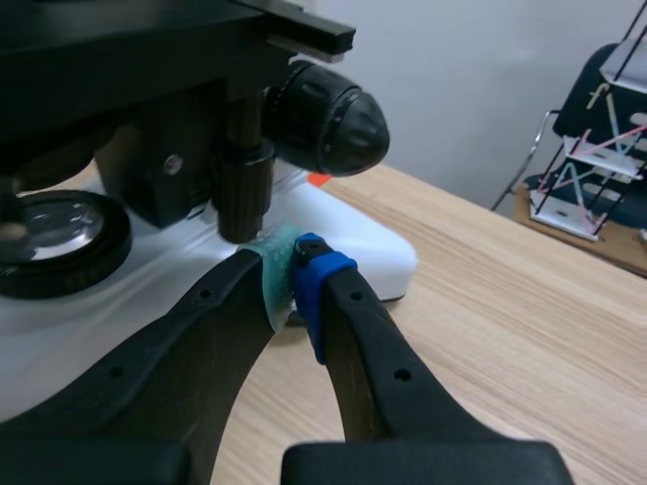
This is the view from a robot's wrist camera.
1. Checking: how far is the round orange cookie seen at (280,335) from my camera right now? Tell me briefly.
I can't tell, because I don't see any round orange cookie.
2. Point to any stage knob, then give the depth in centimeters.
(242,192), 16.5 centimetres
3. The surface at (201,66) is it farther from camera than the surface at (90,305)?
no
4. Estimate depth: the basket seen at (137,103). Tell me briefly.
I can't spot any basket.
